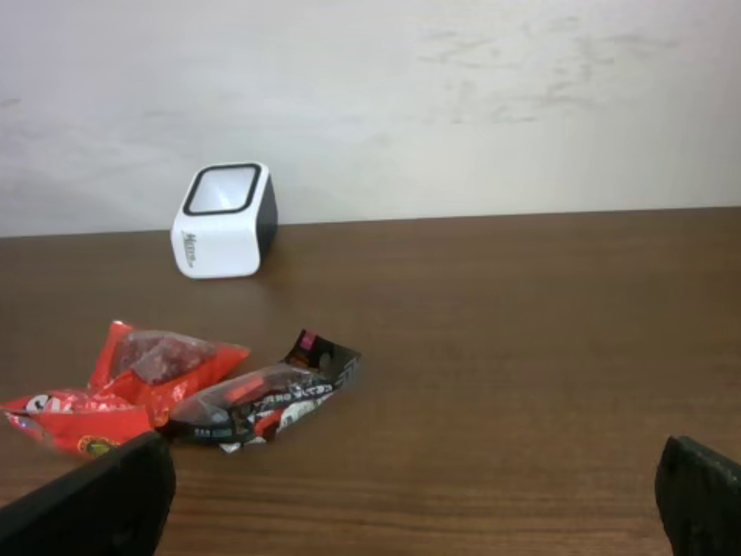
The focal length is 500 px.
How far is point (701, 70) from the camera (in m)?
0.521
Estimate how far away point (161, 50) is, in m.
0.554
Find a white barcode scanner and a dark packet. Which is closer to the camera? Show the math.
White barcode scanner: pixel (223, 233), depth ≈ 50.4 cm
Dark packet: pixel (233, 416), depth ≈ 31.0 cm
Compare the depths: 31.0 < 50.4
Closer to the camera: dark packet
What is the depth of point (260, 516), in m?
0.279
